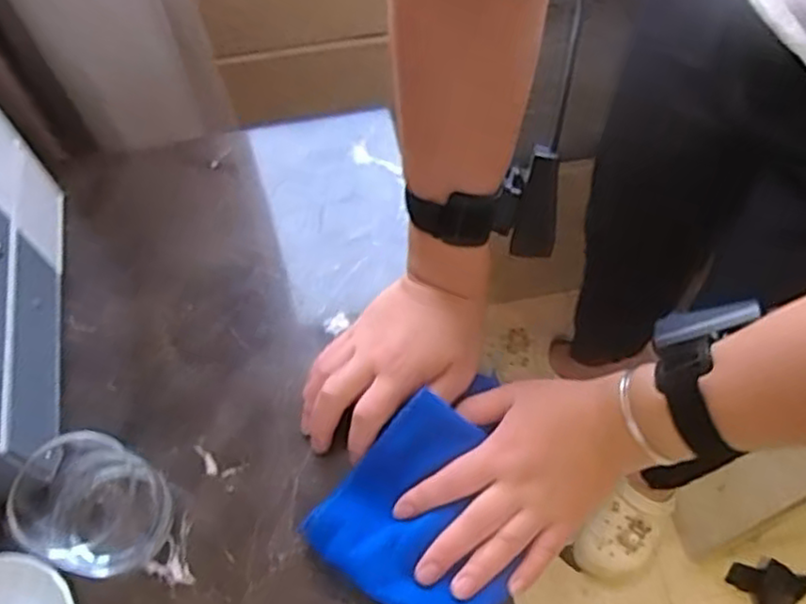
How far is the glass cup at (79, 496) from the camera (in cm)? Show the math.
Edge pixels: (6, 504), (173, 504)
Real span ≈ 10.0 cm
Apparent span = 173 − 6 = 167 px
Focal length ≈ 700 px
Depth = focal length × real span / apparent span = 700 × 10.0 / 167 = 41.9 cm
